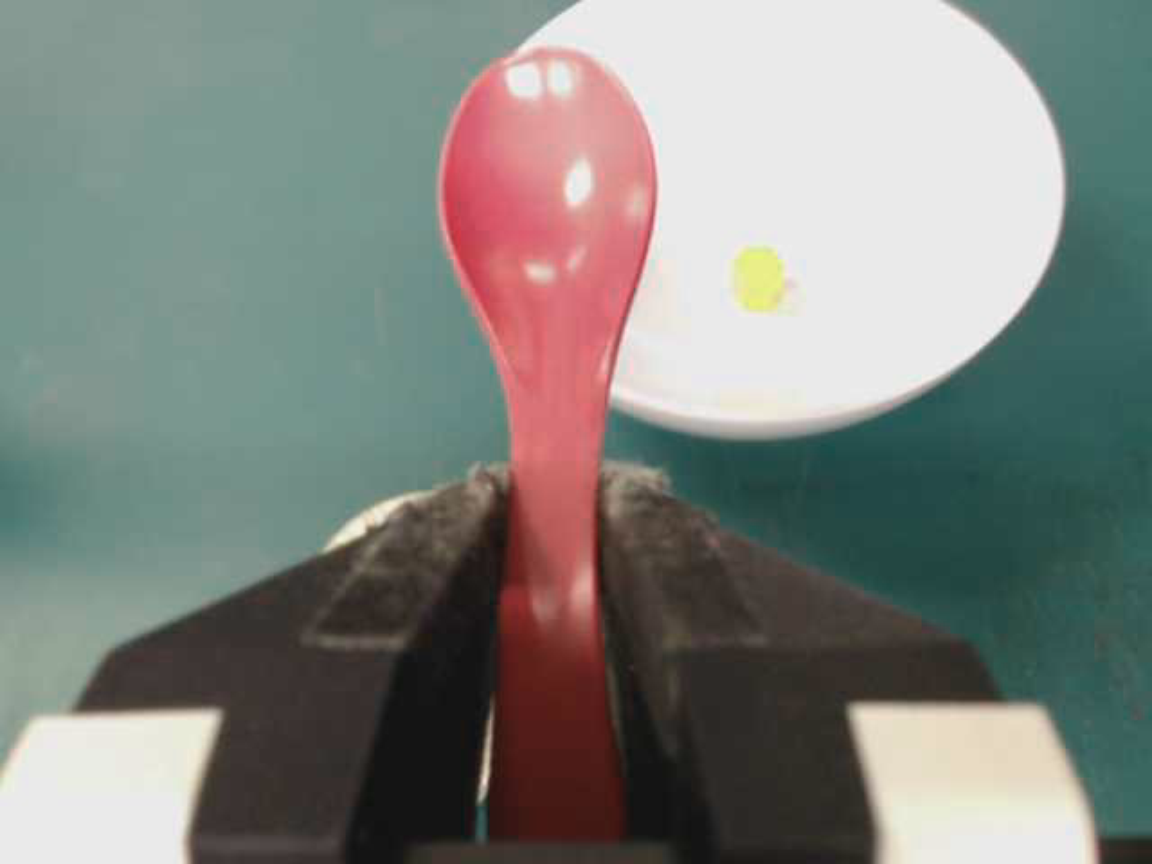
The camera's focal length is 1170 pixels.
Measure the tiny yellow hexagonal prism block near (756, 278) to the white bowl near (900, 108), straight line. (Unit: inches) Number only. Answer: 2.5
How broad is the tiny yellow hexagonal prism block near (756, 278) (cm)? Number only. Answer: 1.5
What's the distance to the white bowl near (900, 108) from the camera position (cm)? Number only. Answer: 33.7
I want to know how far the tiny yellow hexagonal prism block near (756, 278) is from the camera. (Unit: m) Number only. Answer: 0.336
